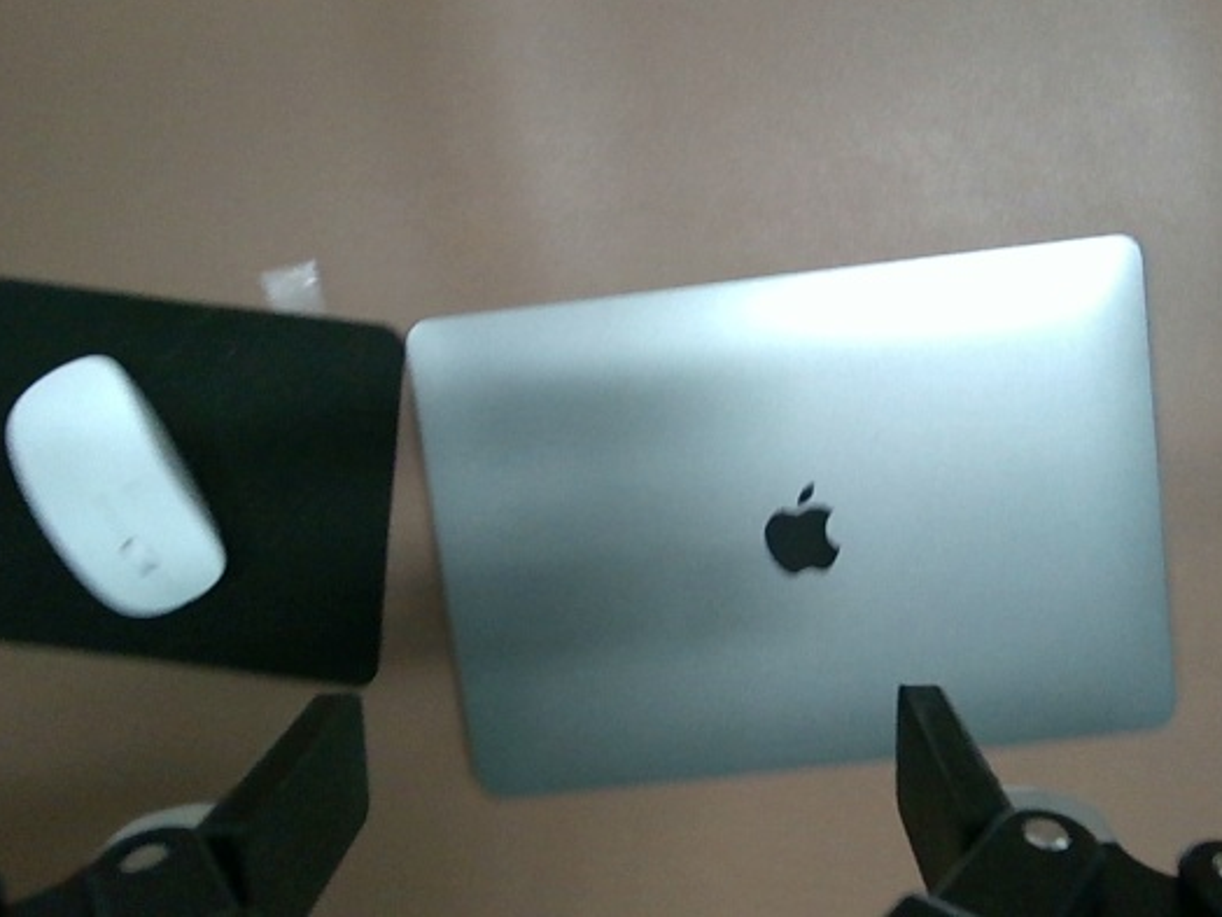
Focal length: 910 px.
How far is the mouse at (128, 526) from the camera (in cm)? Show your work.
Real size ≈ 11.2 cm
Opposite edges: (45, 376), (175, 611)
Size in pixels = sqrt((175 - 45)^2 + (611 - 376)^2) = 269 px
Distance from the camera = focal length * real size / size in pixels = 910 * 11.2 / 269 = 37.9 cm
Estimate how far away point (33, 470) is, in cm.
36.8
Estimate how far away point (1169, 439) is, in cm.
38.0
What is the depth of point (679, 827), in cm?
40.0
